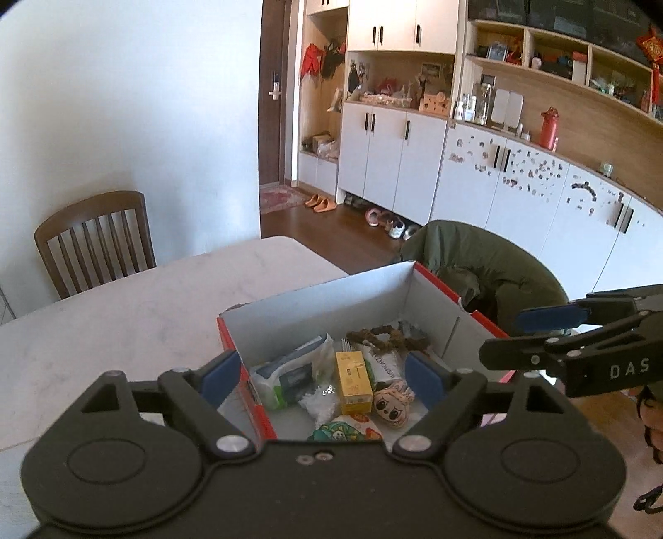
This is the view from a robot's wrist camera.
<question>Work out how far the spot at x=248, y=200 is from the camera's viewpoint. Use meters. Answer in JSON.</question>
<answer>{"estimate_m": 1.37}</answer>
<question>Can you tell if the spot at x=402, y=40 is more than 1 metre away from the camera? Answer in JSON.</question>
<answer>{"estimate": true}</answer>
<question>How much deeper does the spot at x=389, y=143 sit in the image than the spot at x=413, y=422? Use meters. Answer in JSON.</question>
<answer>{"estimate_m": 1.73}</answer>
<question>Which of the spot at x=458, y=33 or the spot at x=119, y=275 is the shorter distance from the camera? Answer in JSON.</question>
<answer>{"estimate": "spot at x=119, y=275"}</answer>
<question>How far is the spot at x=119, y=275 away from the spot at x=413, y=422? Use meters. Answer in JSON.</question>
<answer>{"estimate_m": 1.15}</answer>
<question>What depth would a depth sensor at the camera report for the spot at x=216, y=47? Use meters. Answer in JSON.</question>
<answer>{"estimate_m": 0.88}</answer>
